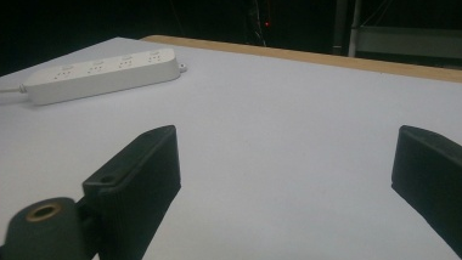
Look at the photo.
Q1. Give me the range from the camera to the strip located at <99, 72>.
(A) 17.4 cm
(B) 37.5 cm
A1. B

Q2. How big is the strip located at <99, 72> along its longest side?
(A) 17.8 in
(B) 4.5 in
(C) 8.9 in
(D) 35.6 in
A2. C

